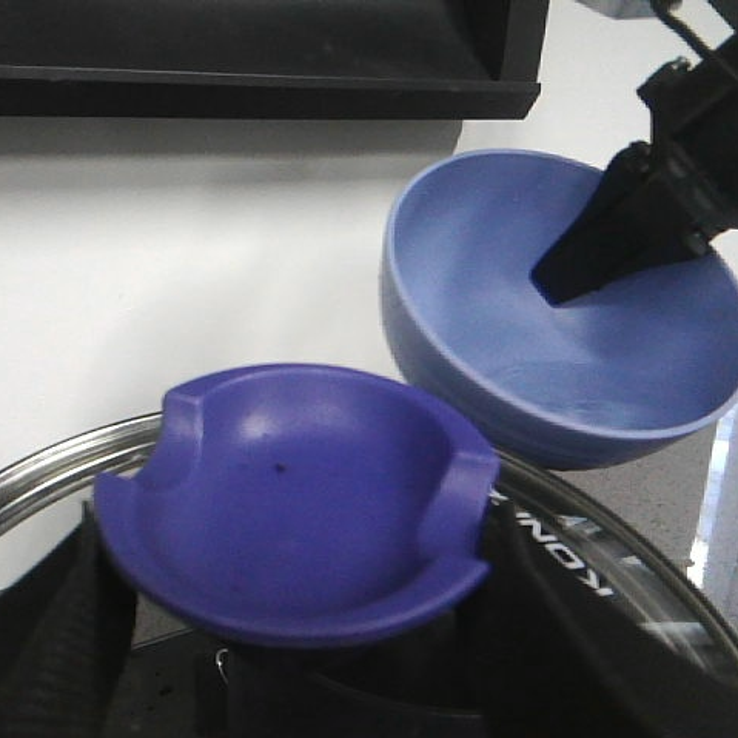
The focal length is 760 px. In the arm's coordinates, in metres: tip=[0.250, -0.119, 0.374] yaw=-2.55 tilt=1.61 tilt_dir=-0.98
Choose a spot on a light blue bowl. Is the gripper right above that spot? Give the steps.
Light blue bowl: pixel (592, 381)
Where the gripper would land: (301, 555)
Offset right in the image ≈ 0.128 m
Offset up in the image ≈ 0.208 m
Image right, in the arm's axes = (cos(yaw), sin(yaw)) = (cos(-2.55), sin(-2.55)) = (-0.830, -0.558)
Image up, in the arm's axes = (-sin(yaw), cos(yaw)) = (0.558, -0.830)
Move = offset right × image right + offset up × image up = 0.128 × (-0.830, -0.558) + 0.208 × (0.558, -0.830) = (0.010, -0.244) m
New position = tip + move = (0.250, -0.119) + (0.010, -0.244) = (0.260, -0.363) m
Length of the move = √(0.010² + (-0.244)²) = 0.244 m
Lined up (within 0.02 m)? 0.244 ≥ 0.02, so no
